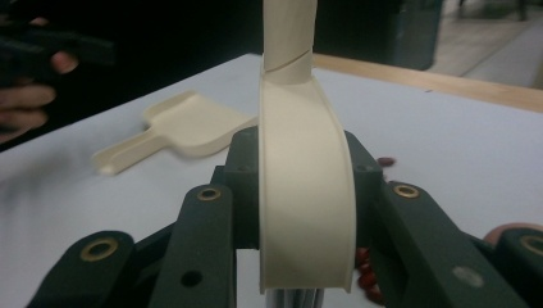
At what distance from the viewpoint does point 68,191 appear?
30.7cm

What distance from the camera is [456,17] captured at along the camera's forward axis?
9.410ft

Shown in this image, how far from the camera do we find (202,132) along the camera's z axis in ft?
1.180

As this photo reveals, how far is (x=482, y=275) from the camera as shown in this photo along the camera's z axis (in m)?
0.048

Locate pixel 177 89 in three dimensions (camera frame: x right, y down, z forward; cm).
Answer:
(-17.5, -12.0, 51.8)

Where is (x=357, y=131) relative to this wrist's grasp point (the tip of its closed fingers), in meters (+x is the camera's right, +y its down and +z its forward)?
(0.087, -0.031, 0.195)

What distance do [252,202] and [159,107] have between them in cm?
39.1

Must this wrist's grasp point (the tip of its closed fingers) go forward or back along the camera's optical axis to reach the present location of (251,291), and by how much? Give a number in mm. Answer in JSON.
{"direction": "forward", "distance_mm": 68}

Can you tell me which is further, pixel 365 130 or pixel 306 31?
pixel 365 130

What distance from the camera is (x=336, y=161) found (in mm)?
76

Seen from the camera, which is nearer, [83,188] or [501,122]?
[501,122]

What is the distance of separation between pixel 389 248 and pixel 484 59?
2.449m

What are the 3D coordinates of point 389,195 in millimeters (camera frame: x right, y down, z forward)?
(31, 11, 72)

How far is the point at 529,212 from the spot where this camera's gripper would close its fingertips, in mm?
193

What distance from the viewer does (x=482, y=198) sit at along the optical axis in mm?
210

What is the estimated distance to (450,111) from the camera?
1.024ft

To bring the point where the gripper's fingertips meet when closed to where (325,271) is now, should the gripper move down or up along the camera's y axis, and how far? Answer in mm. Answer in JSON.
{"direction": "down", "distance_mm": 24}

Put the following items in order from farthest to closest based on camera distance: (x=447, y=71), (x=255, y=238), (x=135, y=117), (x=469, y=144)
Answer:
(x=447, y=71) > (x=135, y=117) > (x=469, y=144) > (x=255, y=238)

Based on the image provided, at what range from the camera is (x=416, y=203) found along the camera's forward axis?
69 millimetres

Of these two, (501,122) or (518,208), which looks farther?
(501,122)

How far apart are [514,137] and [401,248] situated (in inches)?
11.12

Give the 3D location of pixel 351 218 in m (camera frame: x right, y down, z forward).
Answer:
(0.020, 0.016, 0.070)

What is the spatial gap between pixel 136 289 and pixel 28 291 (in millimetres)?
228

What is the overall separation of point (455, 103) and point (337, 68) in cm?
22.8

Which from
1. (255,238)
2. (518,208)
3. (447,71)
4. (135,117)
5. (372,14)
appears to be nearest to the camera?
(255,238)

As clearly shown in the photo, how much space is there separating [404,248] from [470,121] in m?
0.298

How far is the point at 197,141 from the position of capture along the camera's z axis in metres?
0.344
